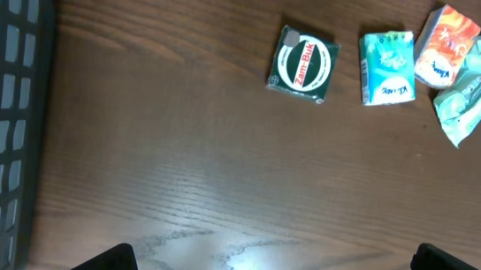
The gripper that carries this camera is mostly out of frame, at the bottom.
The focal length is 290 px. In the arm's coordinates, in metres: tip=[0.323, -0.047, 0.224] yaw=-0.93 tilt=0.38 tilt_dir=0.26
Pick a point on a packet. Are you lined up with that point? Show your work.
Packet: pixel (386, 48)
Spot straight below the gripper: (240, 167)
Offset right in the image ≈ 0.150 m
Offset up in the image ≈ 0.130 m
Image right, in the arm's axes = (cos(yaw), sin(yaw)) = (cos(-0.93), sin(-0.93)) = (0.598, -0.802)
Image up, in the arm's axes = (-sin(yaw), cos(yaw)) = (0.802, 0.598)
Move = offset right * image right + offset up * image up = 0.150 * (0.598, -0.802) + 0.130 * (0.802, 0.598) = (0.194, -0.043) m
Target = tip + move = (0.323, -0.047) + (0.194, -0.043) = (0.517, -0.090) m
Distance to move = sqrt(0.194^2 + (-0.043)^2) = 0.199 m
Lined up (within 0.02 m)? 0.199 >= 0.02, so no
